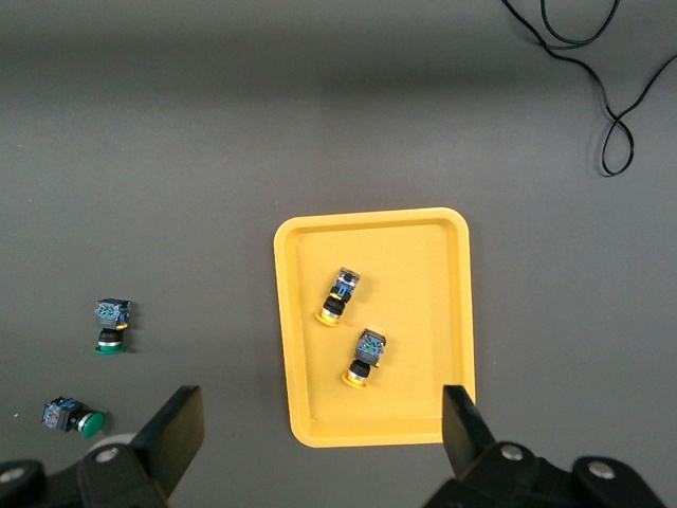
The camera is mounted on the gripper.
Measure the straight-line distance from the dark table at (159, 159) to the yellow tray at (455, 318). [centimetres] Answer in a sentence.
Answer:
It's about 49.1 centimeters.
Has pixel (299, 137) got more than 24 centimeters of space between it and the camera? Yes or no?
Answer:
yes
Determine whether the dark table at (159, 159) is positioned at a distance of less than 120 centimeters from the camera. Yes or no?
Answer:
yes
